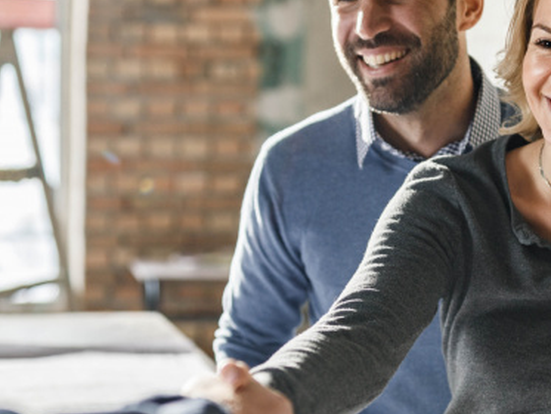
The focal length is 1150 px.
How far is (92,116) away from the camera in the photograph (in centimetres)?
547

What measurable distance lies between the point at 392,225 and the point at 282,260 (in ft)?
2.04

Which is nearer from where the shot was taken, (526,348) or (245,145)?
(526,348)

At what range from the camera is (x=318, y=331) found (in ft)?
4.69

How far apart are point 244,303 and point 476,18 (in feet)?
2.42

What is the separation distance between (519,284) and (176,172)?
4102 mm

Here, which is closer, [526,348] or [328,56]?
[526,348]

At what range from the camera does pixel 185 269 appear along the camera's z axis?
5109 millimetres

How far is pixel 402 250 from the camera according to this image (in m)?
1.54

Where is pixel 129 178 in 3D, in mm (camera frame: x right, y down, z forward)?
(-705, -138, 5539)

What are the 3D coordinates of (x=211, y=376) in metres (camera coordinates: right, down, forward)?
(-0.07, 0.20, 1.35)

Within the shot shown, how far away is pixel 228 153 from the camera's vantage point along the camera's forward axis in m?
5.65

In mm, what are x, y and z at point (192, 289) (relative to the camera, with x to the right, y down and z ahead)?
(-403, 399, 5589)

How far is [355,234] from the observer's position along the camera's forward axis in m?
2.11

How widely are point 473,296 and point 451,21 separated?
773 mm

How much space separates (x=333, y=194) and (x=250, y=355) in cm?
35

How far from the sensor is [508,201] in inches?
64.4

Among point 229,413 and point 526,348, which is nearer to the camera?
point 229,413

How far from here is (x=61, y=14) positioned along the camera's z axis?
5.78m

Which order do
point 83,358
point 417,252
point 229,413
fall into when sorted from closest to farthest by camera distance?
point 229,413 < point 417,252 < point 83,358

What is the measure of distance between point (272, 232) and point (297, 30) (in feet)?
11.9

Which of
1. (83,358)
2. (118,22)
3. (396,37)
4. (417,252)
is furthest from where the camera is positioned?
(118,22)

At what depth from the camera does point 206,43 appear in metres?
5.58
